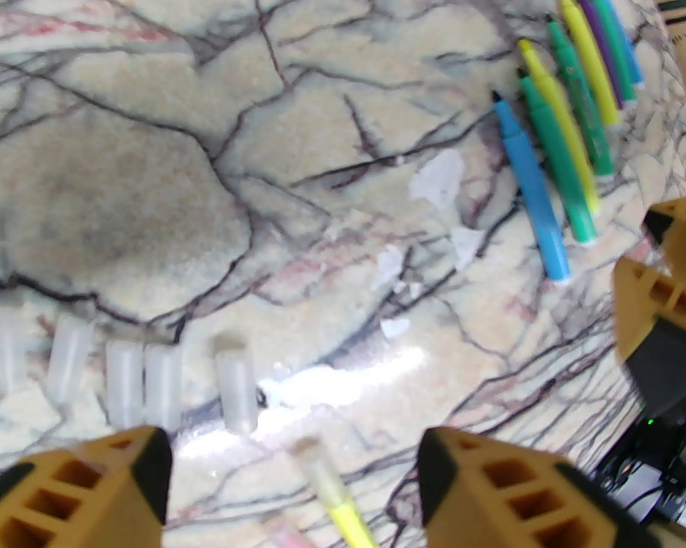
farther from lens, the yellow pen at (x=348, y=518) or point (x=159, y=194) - the yellow pen at (x=348, y=518)
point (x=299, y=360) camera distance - 0.178 m
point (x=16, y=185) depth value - 0.121 m
